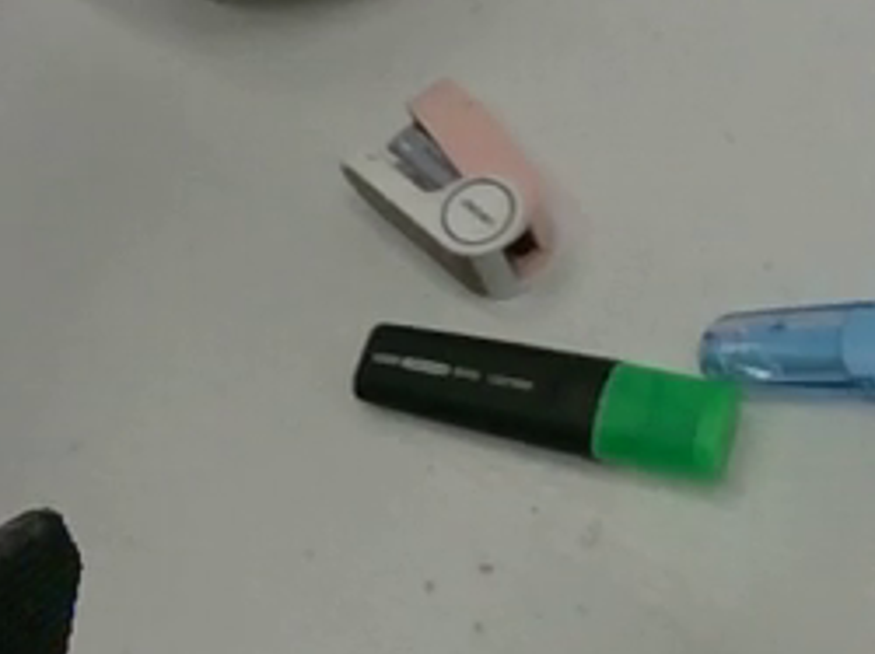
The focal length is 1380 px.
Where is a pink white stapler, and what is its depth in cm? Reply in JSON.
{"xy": [449, 183], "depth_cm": 39.1}
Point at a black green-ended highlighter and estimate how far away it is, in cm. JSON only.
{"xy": [575, 403], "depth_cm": 35.5}
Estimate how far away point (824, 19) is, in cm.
40.6
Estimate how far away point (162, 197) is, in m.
0.442
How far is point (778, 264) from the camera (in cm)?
37.5
